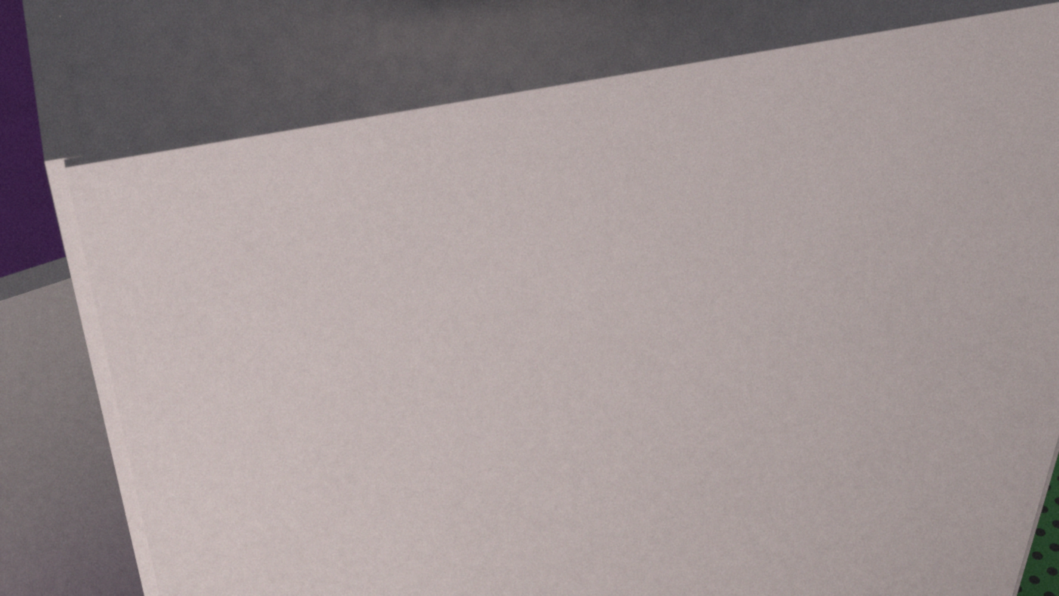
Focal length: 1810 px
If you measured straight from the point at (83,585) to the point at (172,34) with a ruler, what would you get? approx 31.8 inches
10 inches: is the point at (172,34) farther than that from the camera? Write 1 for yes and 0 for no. 1
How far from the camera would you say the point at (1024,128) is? It's 22.1 inches away.
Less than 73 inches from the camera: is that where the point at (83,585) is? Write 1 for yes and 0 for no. 1
